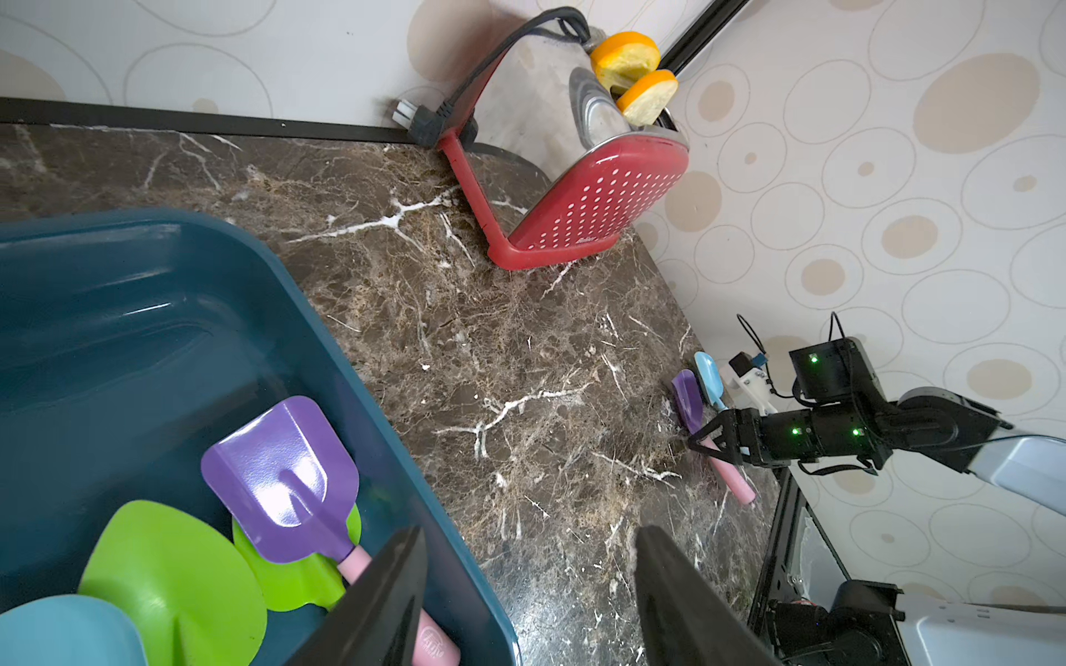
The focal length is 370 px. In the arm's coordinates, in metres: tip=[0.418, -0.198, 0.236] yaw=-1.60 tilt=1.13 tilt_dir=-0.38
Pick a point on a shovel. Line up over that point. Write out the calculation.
Shovel: pixel (279, 470)
Spot straight below the gripper: (340, 564)
Offset right in the image ≈ -0.049 m
Offset up in the image ≈ 0.047 m
Image right, in the arm's axes = (cos(yaw), sin(yaw)) = (cos(-1.60), sin(-1.60)) = (-0.029, -1.000)
Image up, in the arm's axes = (-sin(yaw), cos(yaw)) = (1.000, -0.029)
Move = offset right × image right + offset up × image up = -0.049 × (-0.029, -1.000) + 0.047 × (1.000, -0.029) = (0.048, 0.048) m
New position = tip + move = (0.418, -0.198) + (0.048, 0.048) = (0.466, -0.150) m
Length of the move = √(0.048² + 0.048²) = 0.068 m
Lined up before the move (within 0.02 m)? 0.068 ≥ 0.02, so no
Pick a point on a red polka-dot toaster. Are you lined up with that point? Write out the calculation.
Red polka-dot toaster: pixel (560, 174)
Spot straight below the gripper: (340, 564)
Offset right in the image ≈ 0.100 m
Offset up in the image ≈ 0.304 m
Image right, in the arm's axes = (cos(yaw), sin(yaw)) = (cos(-1.60), sin(-1.60)) = (-0.029, -1.000)
Image up, in the arm's axes = (-sin(yaw), cos(yaw)) = (1.000, -0.029)
Move = offset right × image right + offset up × image up = 0.100 × (-0.029, -1.000) + 0.304 × (1.000, -0.029) = (0.301, -0.109) m
New position = tip + move = (0.418, -0.198) + (0.301, -0.109) = (0.719, -0.307) m
Length of the move = √(0.301² + (-0.109)²) = 0.320 m
Lined up (within 0.02 m)? 0.320 ≥ 0.02, so no
